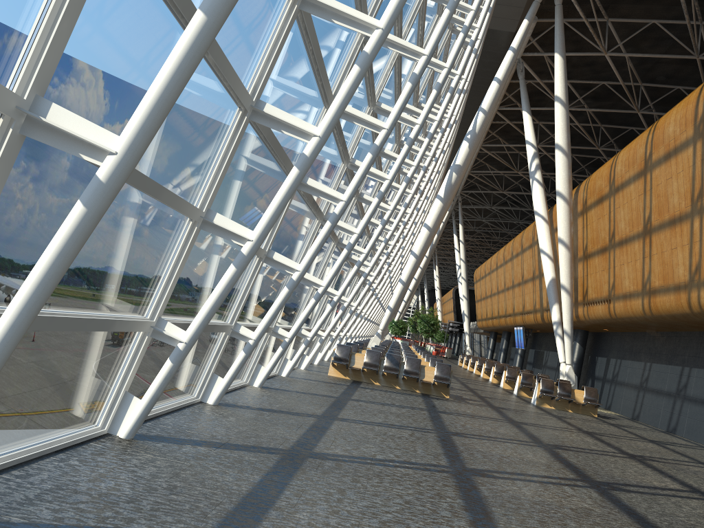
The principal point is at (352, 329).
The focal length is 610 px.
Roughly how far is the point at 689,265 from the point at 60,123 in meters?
14.5

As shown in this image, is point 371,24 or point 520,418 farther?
point 520,418

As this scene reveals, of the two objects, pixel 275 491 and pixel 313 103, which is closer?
pixel 275 491

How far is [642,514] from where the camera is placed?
6.45 meters

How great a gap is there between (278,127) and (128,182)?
1917 millimetres

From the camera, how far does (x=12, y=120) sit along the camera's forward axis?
2969 millimetres

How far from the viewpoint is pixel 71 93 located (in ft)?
10.9

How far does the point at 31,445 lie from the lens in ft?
15.2

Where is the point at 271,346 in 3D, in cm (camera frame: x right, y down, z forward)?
(-161, 33, 1205)

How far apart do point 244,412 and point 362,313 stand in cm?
1650

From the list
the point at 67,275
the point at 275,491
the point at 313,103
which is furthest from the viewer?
the point at 313,103

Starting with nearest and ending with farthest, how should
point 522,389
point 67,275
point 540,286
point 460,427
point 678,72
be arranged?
point 67,275 → point 460,427 → point 522,389 → point 540,286 → point 678,72

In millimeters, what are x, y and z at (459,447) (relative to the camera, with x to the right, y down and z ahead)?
(1524, 1663, 8584)

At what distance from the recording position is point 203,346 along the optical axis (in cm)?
773

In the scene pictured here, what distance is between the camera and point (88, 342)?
4.77 meters

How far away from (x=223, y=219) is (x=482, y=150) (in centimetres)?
4575

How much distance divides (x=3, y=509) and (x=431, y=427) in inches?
289

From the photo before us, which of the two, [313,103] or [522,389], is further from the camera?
[522,389]

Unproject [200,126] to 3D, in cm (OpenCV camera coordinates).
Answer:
(-124, -166, 497)

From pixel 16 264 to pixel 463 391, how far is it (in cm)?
1676

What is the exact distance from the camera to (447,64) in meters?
10.8

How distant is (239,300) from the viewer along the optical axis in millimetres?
8333

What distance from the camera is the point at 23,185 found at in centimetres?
329
